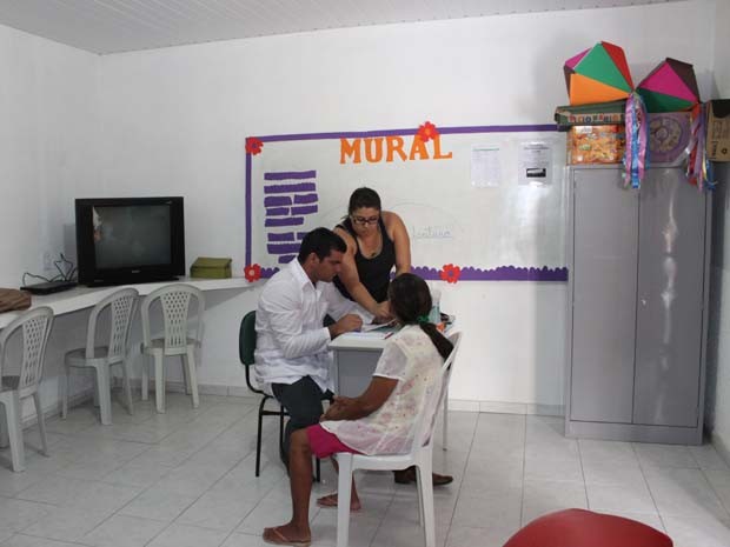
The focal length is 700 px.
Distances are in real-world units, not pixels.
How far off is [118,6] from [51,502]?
2777mm

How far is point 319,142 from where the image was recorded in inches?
191

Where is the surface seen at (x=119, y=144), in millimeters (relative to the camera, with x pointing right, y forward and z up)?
(-1876, 5316, 990)

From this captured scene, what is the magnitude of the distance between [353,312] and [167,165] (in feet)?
7.42

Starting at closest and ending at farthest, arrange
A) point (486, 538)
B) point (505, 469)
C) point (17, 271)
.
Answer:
1. point (486, 538)
2. point (505, 469)
3. point (17, 271)

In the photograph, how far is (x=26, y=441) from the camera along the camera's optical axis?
4207 mm

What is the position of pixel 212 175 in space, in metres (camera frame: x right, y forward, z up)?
(-1.13, 5.14, 0.72)

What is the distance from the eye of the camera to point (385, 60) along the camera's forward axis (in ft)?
15.4

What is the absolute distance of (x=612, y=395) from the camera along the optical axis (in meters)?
4.09

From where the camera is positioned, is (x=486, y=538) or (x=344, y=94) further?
(x=344, y=94)

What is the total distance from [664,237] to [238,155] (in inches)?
115

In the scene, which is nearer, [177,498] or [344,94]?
[177,498]

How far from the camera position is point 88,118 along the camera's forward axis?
520cm

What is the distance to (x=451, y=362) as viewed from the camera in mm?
2787

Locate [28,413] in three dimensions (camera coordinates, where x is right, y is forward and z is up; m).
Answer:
(-2.19, 4.54, -0.91)

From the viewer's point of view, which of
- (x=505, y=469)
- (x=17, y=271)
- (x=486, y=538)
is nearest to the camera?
(x=486, y=538)

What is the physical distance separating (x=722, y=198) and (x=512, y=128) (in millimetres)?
1310

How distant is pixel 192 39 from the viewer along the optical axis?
4930 millimetres

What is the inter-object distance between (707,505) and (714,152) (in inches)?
71.5

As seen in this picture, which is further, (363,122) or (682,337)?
(363,122)

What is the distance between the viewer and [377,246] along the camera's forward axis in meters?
3.83

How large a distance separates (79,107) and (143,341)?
178 centimetres

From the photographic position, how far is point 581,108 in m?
3.93
